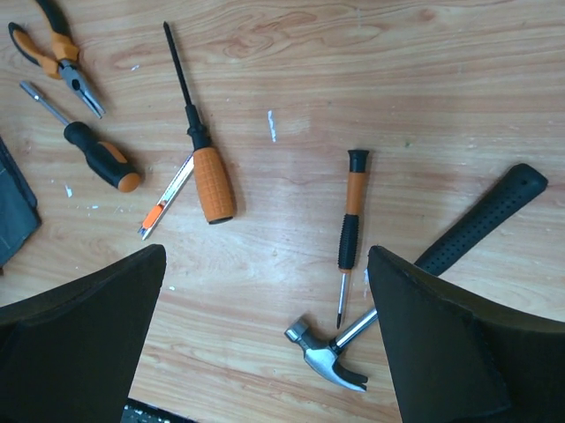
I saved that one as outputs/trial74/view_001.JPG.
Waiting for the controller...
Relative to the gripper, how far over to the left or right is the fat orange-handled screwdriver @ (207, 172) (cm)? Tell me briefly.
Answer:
Around 5.4 cm left.
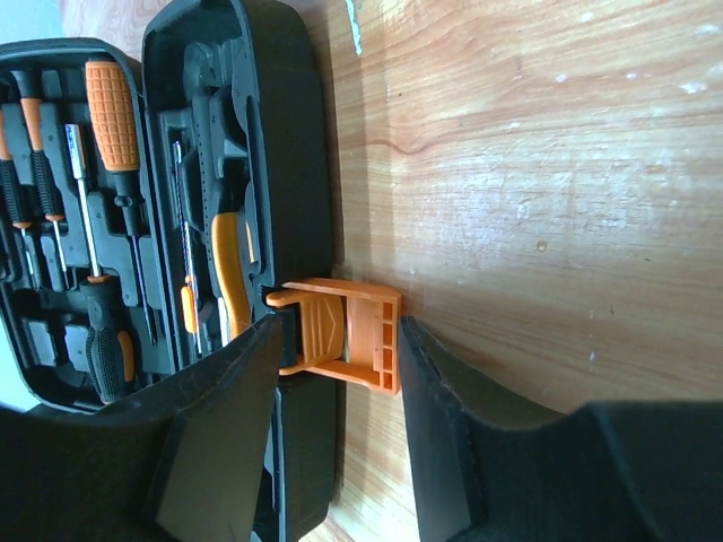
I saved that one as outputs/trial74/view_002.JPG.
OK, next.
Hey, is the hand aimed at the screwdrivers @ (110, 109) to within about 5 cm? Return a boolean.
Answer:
False
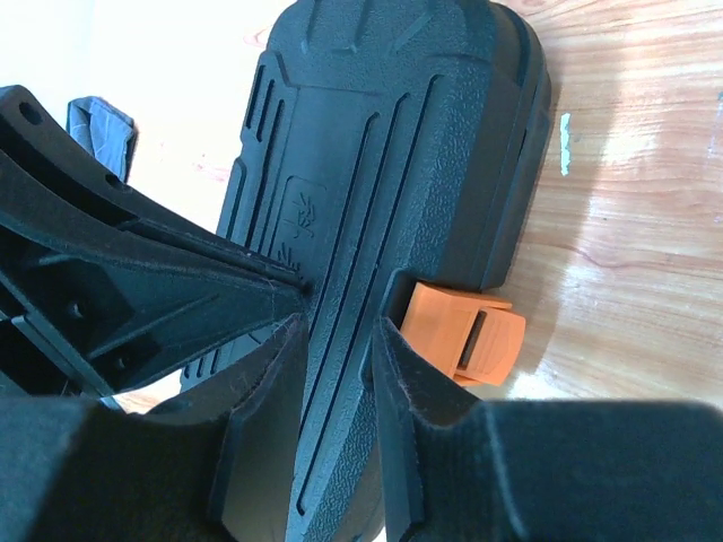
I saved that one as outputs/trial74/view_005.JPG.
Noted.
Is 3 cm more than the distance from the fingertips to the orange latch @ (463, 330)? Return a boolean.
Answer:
False
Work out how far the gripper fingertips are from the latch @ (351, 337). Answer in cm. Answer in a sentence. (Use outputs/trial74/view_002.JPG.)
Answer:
I estimate 1.3 cm.
